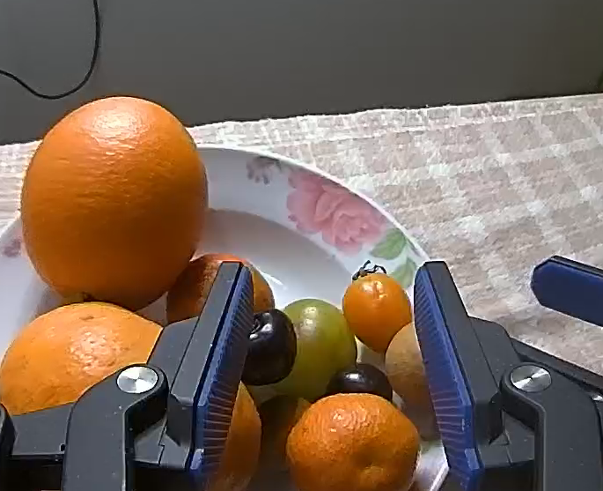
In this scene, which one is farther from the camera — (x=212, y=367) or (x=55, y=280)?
(x=55, y=280)

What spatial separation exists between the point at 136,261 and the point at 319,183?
95 mm

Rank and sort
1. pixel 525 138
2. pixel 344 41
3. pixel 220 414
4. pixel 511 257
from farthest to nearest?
pixel 344 41
pixel 525 138
pixel 511 257
pixel 220 414

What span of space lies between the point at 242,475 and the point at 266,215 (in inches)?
4.58

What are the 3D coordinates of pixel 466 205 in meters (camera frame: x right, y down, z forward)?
(0.087, -0.019, 0.276)

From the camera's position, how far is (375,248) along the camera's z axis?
0.709 ft

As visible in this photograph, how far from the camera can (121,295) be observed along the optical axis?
0.527ft

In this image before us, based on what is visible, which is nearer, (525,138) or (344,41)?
(525,138)

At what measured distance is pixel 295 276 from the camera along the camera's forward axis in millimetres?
222

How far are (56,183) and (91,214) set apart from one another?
0.015 metres

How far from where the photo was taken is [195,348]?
0.093 meters

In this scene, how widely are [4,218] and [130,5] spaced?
13.24 inches

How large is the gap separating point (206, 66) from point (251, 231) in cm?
40.0

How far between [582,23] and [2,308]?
82.1 centimetres

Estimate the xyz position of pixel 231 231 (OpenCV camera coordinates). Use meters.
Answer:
(-0.029, -0.006, 0.226)

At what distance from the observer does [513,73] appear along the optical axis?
732 mm

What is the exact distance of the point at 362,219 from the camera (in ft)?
0.724

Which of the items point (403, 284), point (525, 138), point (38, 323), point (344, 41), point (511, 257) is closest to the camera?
point (38, 323)

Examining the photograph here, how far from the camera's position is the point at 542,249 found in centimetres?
26.3

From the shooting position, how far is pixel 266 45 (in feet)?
1.871

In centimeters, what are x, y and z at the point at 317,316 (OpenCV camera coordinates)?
(0.5, 2.5, 18.7)

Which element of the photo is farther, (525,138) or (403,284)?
(525,138)

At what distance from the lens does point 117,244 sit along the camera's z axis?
6.00 inches
